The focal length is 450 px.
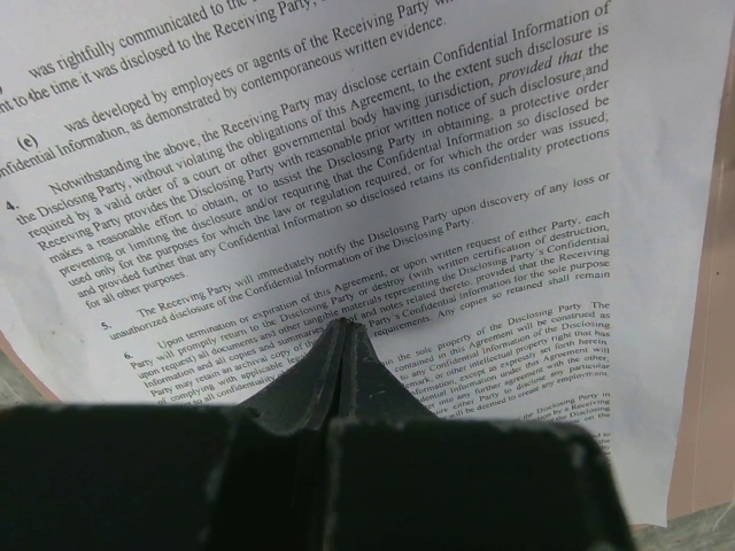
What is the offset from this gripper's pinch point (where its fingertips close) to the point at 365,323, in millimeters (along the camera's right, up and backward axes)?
(6, 3, -2)

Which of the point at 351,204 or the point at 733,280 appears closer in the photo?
the point at 351,204

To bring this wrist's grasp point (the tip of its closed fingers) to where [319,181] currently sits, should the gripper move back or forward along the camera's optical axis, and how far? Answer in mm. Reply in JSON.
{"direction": "back", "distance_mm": 22}

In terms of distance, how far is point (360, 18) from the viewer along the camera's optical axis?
10.9 centimetres

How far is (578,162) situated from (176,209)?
0.117 metres

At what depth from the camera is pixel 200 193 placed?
12.4cm

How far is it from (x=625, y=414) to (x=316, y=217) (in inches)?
6.02

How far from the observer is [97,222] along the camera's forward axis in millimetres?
125

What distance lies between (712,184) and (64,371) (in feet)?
0.717

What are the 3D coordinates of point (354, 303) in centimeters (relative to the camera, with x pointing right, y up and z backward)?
(-0.4, -0.8, -14.7)

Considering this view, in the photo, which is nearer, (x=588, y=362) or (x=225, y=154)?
(x=225, y=154)

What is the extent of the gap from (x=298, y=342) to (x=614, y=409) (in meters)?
0.133

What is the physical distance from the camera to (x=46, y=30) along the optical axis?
10.3cm

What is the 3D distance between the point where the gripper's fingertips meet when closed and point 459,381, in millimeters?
50

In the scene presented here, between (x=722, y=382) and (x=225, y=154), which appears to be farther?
(x=722, y=382)

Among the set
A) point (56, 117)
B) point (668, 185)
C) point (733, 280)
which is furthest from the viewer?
point (733, 280)

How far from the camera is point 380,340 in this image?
155 mm

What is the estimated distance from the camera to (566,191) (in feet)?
0.441

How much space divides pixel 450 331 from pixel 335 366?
66mm

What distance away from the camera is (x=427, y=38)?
11.2cm

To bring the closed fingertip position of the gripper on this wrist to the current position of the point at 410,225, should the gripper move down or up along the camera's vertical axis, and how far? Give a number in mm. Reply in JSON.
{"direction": "up", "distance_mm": 34}

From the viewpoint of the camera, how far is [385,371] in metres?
0.099

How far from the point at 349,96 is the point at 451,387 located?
4.28 inches

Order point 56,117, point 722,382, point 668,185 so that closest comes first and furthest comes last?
point 56,117, point 668,185, point 722,382

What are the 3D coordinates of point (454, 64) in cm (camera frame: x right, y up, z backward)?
(2.3, 5.5, -11.5)

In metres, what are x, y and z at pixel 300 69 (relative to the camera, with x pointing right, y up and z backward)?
(-0.016, 0.053, -0.113)

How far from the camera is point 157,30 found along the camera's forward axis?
4.14 inches
